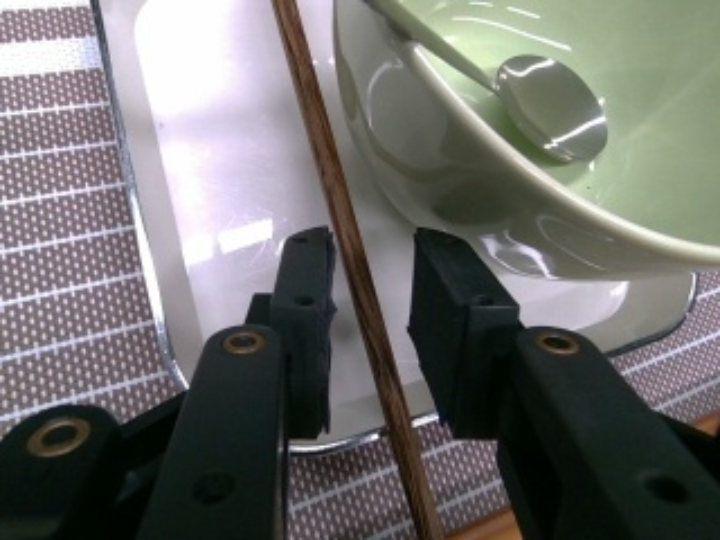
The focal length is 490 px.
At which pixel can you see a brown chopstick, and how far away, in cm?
(343, 214), 10.1 cm

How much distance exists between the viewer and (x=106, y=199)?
0.12 m

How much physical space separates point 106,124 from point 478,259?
4.09 inches

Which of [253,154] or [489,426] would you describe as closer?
[489,426]

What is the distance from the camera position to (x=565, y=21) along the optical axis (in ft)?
0.50

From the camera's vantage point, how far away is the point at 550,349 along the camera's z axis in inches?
2.73

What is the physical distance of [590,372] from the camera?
0.06 meters

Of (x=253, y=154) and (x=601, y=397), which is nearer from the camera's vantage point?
(x=601, y=397)

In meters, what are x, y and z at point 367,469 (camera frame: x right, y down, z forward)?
(0.002, 0.048, 0.118)

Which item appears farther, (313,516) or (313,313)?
(313,516)

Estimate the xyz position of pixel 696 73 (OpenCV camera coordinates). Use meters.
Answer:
(0.093, -0.055, 0.139)

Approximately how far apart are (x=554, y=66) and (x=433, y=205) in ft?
0.29

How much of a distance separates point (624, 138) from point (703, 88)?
2.2 cm

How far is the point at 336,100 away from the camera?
0.15 metres

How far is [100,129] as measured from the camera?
5.01 inches

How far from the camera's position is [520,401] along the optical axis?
7.1 centimetres

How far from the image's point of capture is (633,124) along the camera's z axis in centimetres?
15.2

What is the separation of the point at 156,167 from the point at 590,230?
10.3 cm
